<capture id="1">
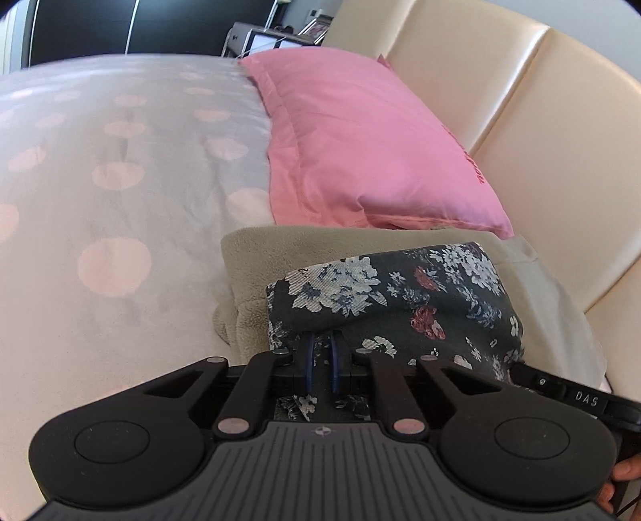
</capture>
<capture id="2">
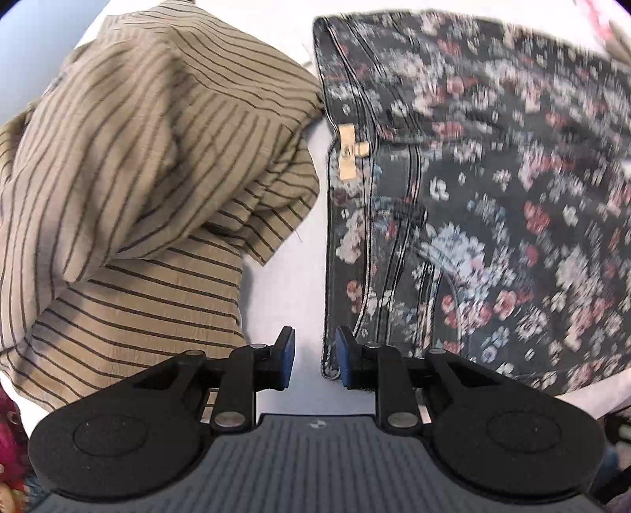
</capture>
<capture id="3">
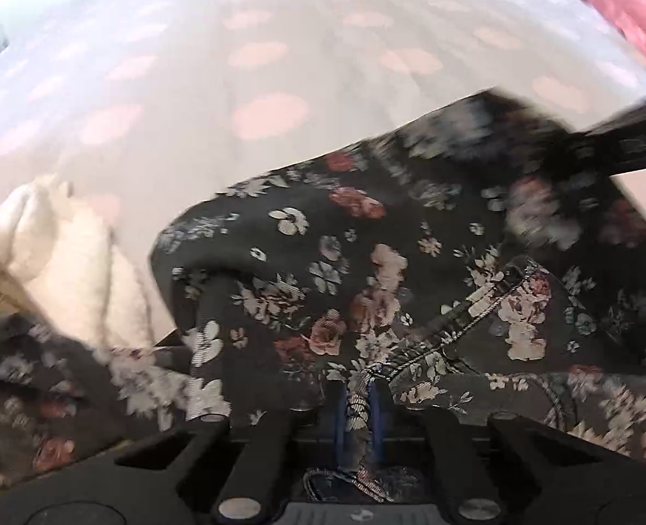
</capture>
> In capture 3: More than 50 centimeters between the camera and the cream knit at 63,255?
No
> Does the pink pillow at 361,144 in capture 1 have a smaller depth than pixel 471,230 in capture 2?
No
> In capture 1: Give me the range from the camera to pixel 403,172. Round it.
~40 centimeters
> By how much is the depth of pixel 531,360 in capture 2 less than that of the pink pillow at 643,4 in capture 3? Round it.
34 centimeters
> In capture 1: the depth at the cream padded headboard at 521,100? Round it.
~51 centimeters
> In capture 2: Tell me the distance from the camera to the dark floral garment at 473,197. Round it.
~20 centimeters
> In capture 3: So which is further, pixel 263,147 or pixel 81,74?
Pixel 81,74
